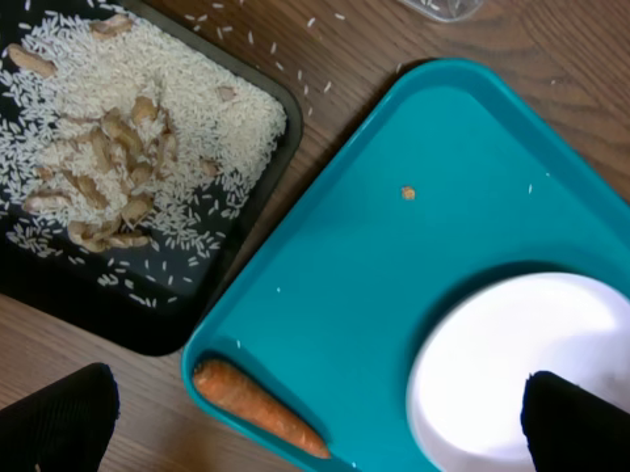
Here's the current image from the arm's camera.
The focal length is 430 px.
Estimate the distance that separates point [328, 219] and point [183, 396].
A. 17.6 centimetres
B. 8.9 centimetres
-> A.
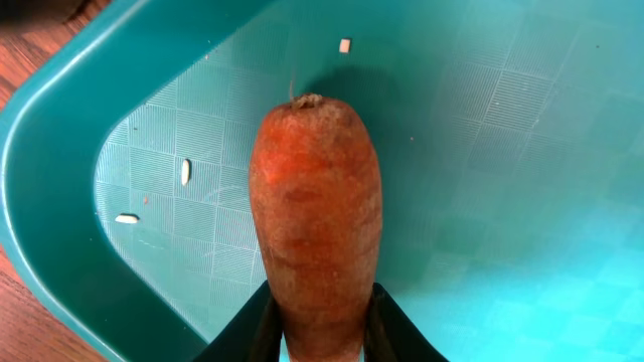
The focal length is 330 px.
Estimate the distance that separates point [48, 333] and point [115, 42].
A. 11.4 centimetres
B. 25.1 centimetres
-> A.
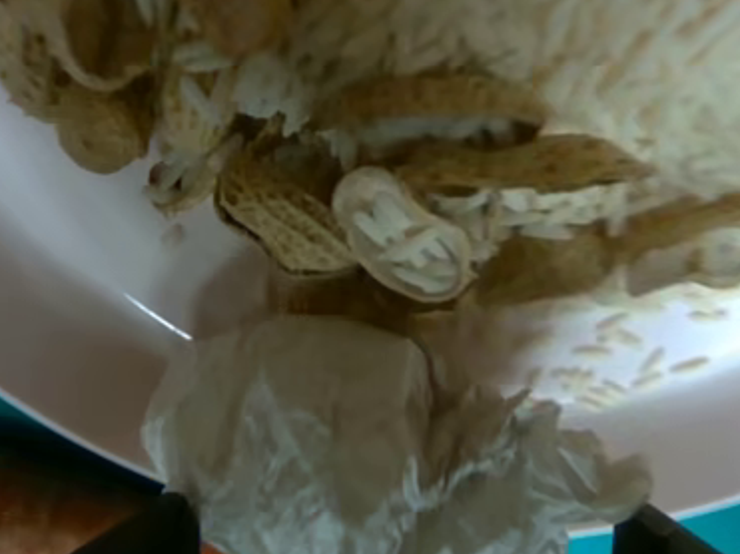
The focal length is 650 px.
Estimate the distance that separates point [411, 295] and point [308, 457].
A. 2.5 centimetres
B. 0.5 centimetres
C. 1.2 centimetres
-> A.
